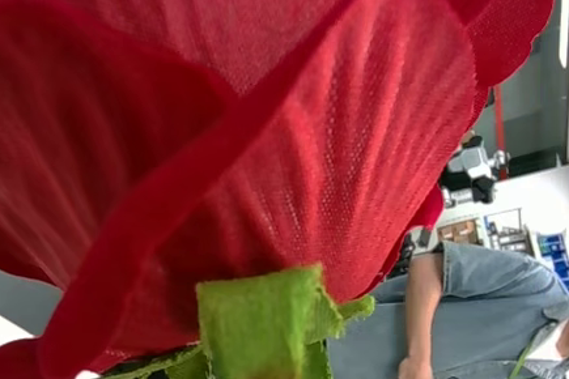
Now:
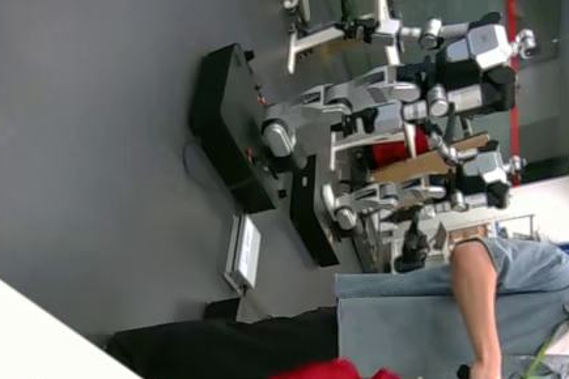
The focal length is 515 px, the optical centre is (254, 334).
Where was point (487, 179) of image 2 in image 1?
[472, 175]
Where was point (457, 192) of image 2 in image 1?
[443, 188]
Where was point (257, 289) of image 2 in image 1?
hidden
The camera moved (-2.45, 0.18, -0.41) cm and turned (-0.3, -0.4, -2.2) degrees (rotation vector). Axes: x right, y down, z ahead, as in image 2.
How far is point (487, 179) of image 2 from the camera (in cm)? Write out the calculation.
In image 1: (472, 175)
Lens distortion: small
Without the rotation = (472, 175) rotated by (0.3, 0.4, 2.2) degrees = (483, 180)
Disparity in x = 483 − 487 = -4 px, too small to triangulate
Estimated depth ≈ 339.0 cm
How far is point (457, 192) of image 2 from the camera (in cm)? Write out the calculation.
In image 1: (443, 188)
Lens distortion: small
Without the rotation = (443, 188) rotated by (0.3, 0.4, 2.2) degrees = (453, 192)
Disparity in x = 453 − 457 = -4 px, too small to triangulate
Estimated depth ≈ 350.7 cm
